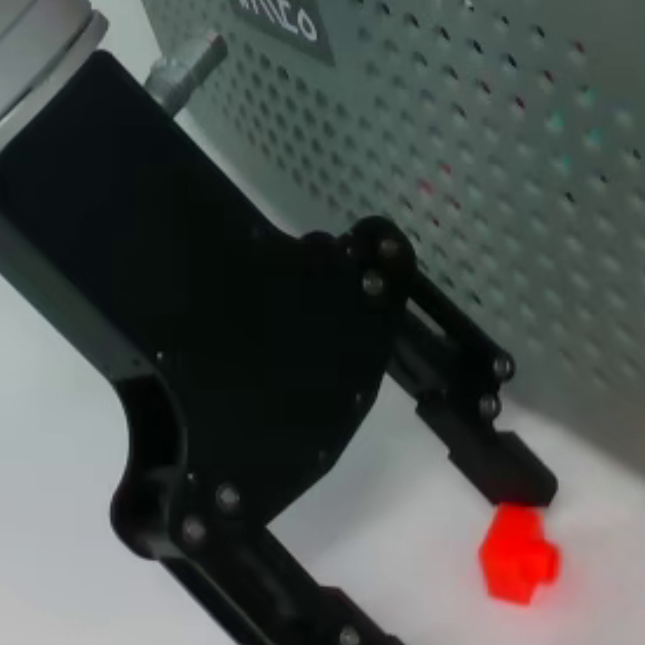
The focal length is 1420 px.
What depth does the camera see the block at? 319 millimetres, roughly.
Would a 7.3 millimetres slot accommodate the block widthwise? no
